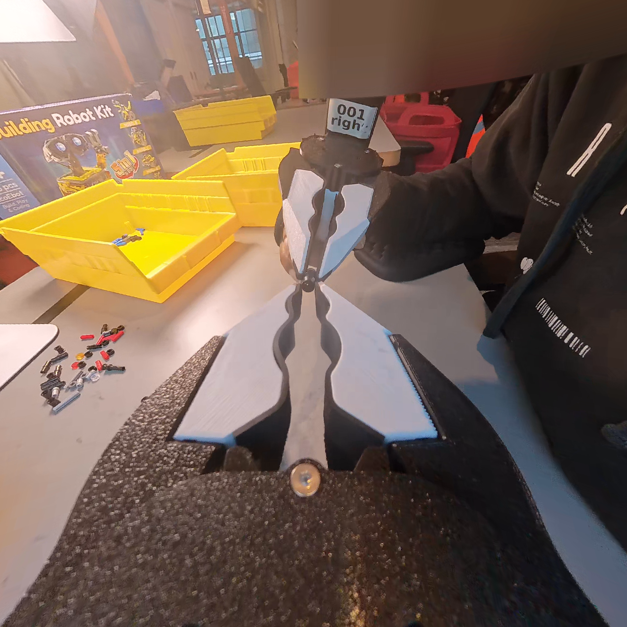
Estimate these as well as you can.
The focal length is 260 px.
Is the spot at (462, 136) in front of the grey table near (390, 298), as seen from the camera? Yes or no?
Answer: no
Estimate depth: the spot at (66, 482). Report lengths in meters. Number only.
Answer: 0.213
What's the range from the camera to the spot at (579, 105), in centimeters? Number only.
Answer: 19.0
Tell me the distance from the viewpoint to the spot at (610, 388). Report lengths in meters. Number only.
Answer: 0.151
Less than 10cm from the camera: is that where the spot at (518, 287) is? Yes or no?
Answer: no
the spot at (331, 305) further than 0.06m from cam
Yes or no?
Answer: yes
